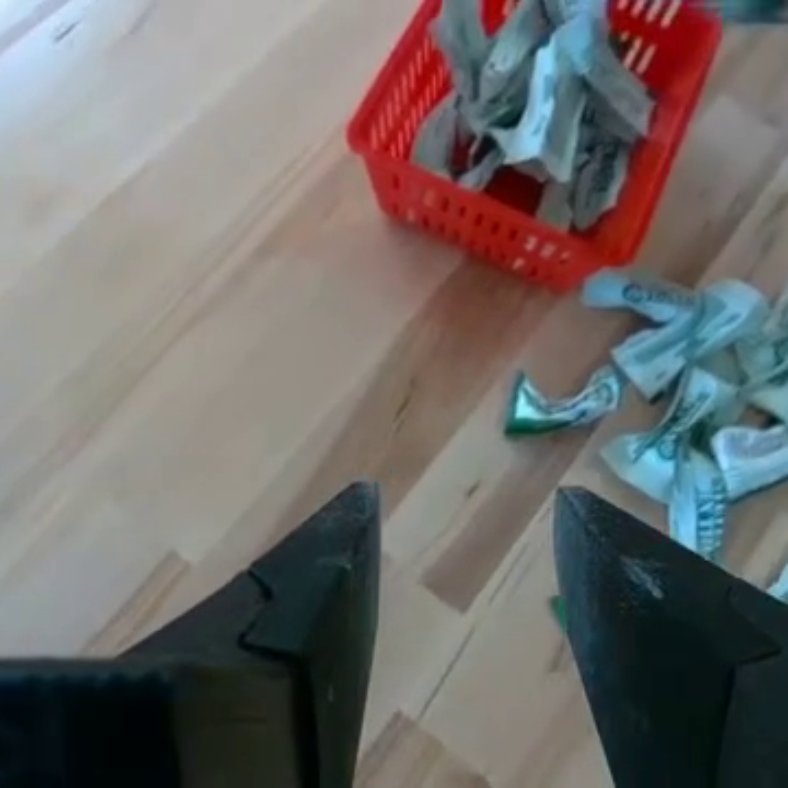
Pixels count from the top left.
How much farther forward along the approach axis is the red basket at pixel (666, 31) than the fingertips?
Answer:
260 mm
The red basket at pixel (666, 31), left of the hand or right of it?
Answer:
right
